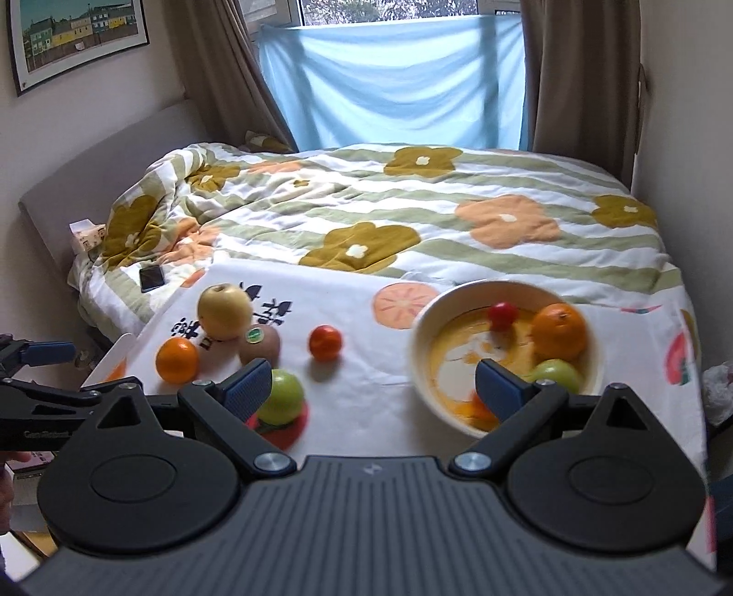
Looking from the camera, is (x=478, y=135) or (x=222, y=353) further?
(x=478, y=135)

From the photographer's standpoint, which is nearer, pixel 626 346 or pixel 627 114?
pixel 626 346

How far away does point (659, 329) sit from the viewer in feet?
0.990

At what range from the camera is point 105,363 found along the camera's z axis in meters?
0.343

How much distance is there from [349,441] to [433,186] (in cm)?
91.4

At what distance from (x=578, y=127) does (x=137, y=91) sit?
203.4cm

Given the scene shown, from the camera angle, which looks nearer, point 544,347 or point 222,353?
point 544,347

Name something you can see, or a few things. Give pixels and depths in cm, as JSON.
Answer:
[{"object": "bowl", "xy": [423, 330], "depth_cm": 34.8}]

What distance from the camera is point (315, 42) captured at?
1.362 m

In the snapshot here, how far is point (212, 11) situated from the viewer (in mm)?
1160

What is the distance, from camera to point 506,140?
56.97 inches

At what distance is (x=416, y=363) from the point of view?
311mm

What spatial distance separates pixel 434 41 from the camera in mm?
1238

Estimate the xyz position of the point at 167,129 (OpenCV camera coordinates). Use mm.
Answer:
(-1001, -757, 1342)

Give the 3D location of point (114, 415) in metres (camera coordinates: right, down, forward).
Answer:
(-0.066, 0.034, 0.065)

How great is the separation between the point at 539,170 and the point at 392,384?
1.028 meters

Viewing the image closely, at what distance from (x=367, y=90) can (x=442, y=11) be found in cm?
54.9

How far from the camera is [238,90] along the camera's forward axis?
1517mm
